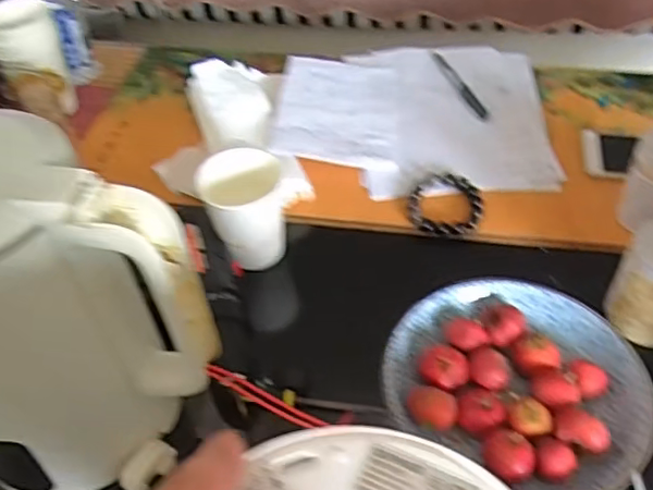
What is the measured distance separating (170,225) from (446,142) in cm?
38.4

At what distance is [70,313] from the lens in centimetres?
36.5

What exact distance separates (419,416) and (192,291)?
0.18 metres

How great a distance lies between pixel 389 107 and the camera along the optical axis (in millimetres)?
694

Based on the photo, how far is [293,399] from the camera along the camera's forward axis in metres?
0.47

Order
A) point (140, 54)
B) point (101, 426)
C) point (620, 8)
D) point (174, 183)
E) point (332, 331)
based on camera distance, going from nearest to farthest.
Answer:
point (101, 426), point (174, 183), point (332, 331), point (140, 54), point (620, 8)

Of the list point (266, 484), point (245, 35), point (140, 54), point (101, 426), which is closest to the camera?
point (266, 484)

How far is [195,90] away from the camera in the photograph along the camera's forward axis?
2.220ft

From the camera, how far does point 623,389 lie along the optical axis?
0.45m

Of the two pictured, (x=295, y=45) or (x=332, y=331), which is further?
(x=295, y=45)

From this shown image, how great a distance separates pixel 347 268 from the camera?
70.0 centimetres

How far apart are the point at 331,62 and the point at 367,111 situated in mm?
110

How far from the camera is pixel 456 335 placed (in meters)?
0.48

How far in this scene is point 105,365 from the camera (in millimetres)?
400

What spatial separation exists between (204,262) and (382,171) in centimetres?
21.1

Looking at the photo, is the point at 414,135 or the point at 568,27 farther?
the point at 568,27

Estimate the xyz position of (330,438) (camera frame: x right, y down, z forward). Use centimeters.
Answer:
(0.1, 7.0, 23.2)

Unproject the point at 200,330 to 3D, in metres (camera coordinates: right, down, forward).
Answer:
(-0.077, 0.052, 0.394)

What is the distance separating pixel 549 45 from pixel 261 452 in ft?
3.78

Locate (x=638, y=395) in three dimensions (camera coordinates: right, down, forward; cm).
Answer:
(21.1, 10.2, 43.5)

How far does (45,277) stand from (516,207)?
16.37 inches

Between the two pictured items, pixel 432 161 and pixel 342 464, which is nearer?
pixel 342 464

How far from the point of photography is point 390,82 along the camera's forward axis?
0.73 metres
